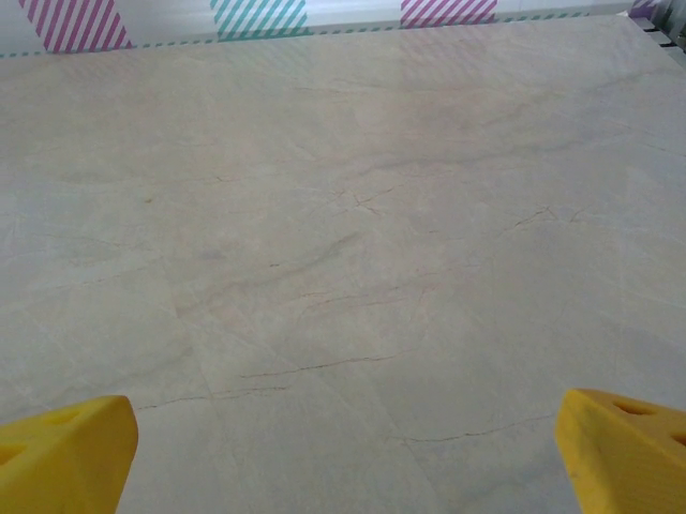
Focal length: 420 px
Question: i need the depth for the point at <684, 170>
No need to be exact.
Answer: ~0.24 meters

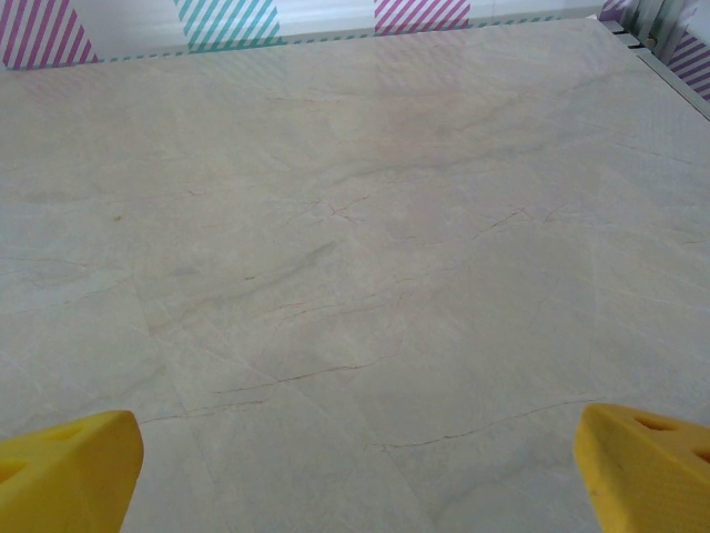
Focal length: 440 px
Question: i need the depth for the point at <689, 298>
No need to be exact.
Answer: ~0.19 meters

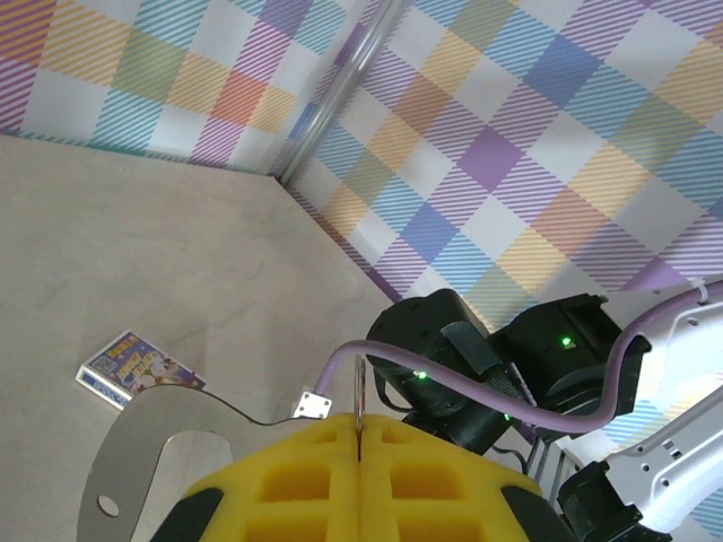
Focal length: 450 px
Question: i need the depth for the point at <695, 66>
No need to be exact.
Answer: ~0.64 meters

